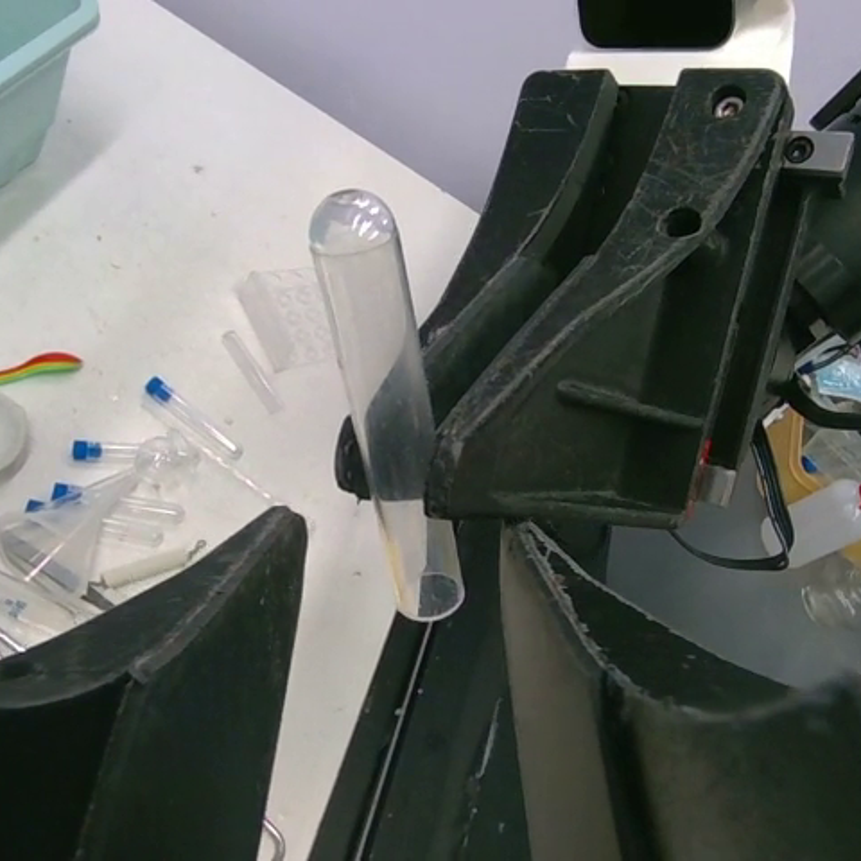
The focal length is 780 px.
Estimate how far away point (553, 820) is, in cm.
7.5
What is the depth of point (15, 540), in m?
0.475
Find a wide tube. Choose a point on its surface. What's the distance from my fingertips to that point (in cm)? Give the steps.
Where the fingertips would meet: at (397, 528), depth: about 14.9 cm
Wide tube: at (357, 246), depth: about 10.4 cm
Ahead = object depth - fingertip depth = 10.4 - 14.9 = -4.5 cm
Right of the fingertips: about -0.4 cm
Down from the fingertips: about -4.3 cm
Distance = sqrt(ahead^2 + right^2 + down^2) = sqrt((-4.5)^2 + (-0.4)^2 + (-4.3)^2) = 6.2 cm
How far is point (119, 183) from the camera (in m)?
0.650
